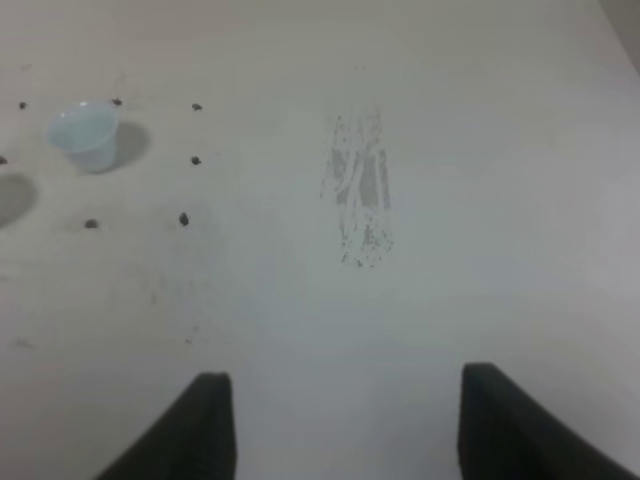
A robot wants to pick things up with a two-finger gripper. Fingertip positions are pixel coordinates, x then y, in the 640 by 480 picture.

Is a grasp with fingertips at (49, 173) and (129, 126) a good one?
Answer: Yes

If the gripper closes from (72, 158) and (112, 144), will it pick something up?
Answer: No

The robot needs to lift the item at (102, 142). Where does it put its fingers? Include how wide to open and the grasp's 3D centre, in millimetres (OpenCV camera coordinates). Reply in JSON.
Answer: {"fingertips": [[43, 168], [140, 135]], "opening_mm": 81, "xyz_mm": [-187, -77, 504]}

